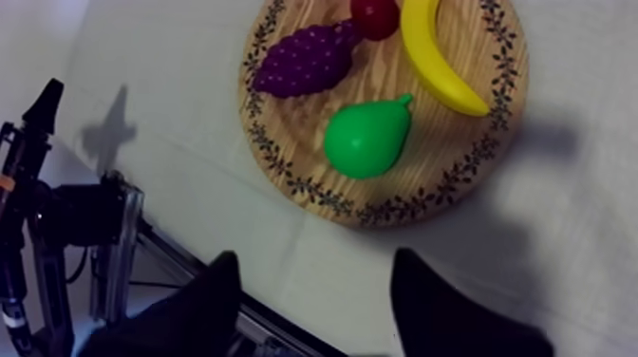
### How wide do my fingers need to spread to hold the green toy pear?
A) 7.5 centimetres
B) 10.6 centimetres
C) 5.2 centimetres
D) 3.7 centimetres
A

